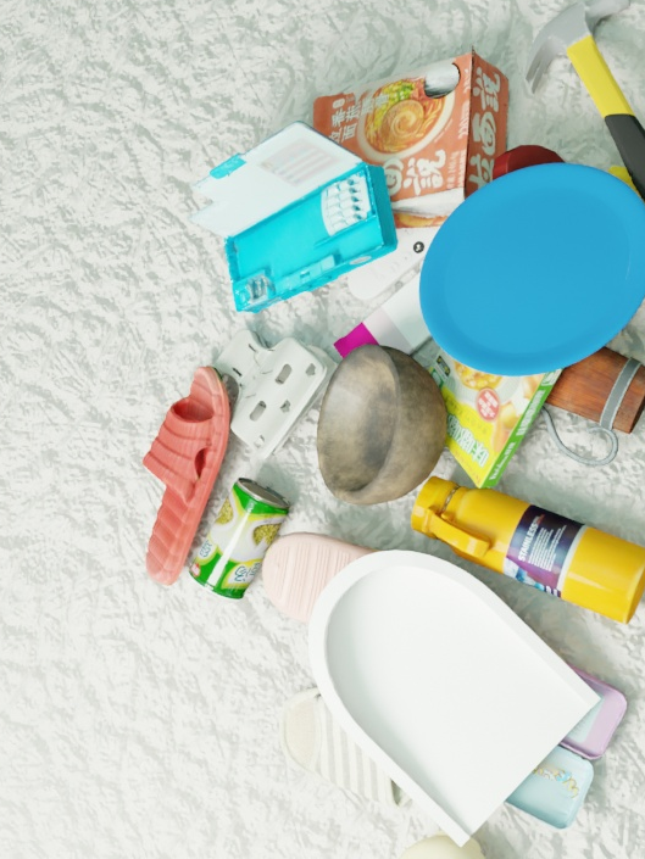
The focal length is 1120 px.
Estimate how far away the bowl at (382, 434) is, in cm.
112.9
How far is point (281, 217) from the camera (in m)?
1.125
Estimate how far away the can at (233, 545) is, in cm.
121.0
